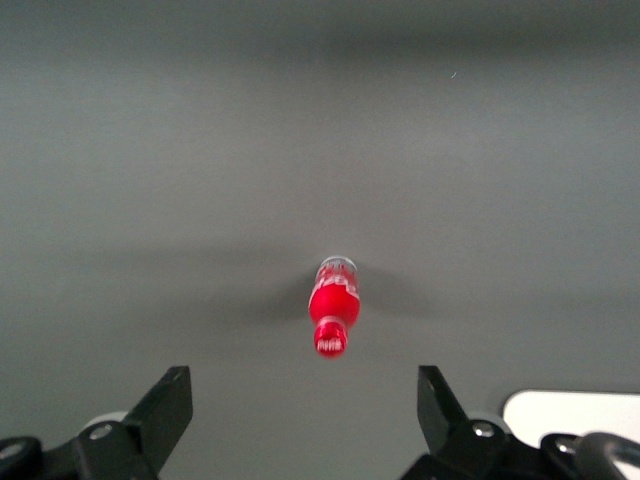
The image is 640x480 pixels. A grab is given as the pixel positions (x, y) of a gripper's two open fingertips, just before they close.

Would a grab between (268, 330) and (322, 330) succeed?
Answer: No

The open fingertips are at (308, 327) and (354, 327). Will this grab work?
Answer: Yes

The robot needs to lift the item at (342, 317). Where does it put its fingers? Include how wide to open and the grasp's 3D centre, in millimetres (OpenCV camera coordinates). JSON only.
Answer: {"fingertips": [[303, 321], [358, 323]], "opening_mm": 48, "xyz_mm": [6, 72, 340]}

